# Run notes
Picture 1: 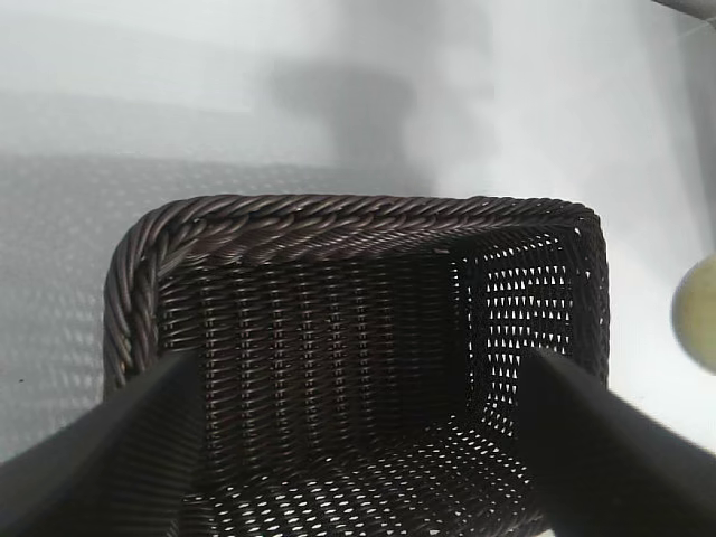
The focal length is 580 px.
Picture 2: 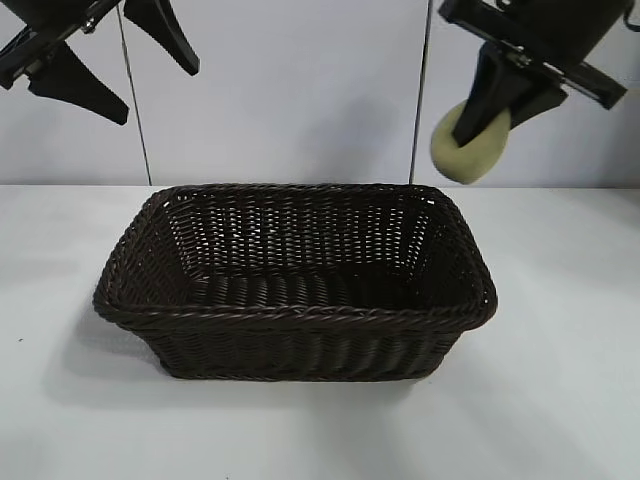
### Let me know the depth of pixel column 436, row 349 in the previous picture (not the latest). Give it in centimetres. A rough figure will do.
40 cm

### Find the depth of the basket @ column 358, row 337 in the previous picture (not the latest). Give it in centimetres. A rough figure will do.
37 cm

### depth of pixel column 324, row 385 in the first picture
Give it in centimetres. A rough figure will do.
35 cm

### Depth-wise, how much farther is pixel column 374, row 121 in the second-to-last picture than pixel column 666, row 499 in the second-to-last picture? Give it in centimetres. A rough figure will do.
33 cm

